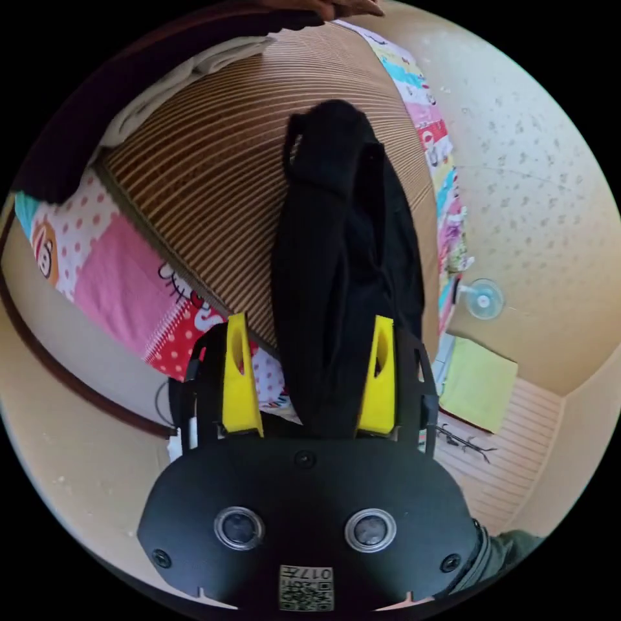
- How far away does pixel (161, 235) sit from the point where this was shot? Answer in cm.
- 12.1 cm.
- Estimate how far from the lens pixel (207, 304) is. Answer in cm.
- 16.7 cm.
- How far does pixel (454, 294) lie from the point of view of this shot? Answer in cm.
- 118.4 cm.
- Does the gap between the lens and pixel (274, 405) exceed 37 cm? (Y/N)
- N.
